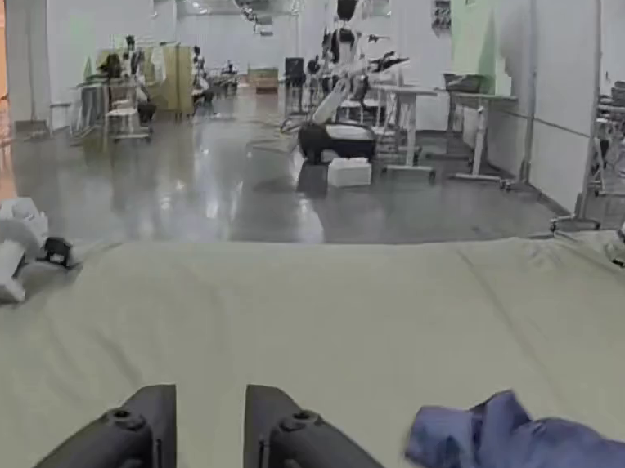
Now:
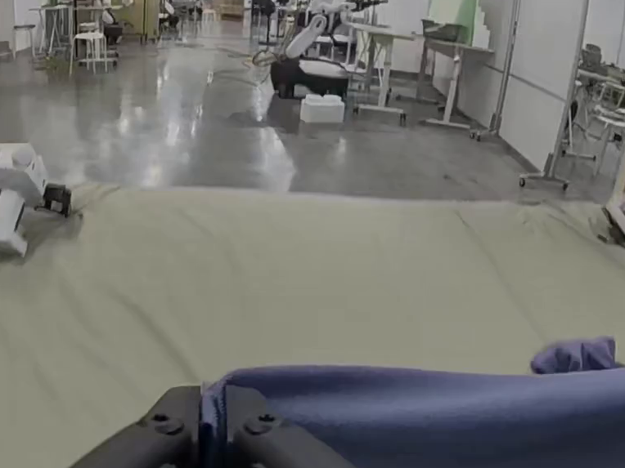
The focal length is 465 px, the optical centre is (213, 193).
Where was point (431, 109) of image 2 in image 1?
[461, 164]
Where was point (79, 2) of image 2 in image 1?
[113, 80]
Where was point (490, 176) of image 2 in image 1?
[519, 223]
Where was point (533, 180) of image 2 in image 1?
[564, 222]
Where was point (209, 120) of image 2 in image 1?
[245, 191]
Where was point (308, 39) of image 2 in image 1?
[334, 104]
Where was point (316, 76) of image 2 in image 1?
[342, 140]
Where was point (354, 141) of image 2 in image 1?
[386, 203]
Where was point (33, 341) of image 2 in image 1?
[12, 369]
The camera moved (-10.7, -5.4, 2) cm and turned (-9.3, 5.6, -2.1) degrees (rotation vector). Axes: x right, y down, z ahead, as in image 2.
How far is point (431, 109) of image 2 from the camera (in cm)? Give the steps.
In image 1: (461, 164)
Lens distortion: too large to triangulate
Depth by eye ≈ 406.4 cm
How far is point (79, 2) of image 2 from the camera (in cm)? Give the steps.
In image 1: (113, 80)
Lens distortion: too large to triangulate
Depth by eye ≈ 559.2 cm
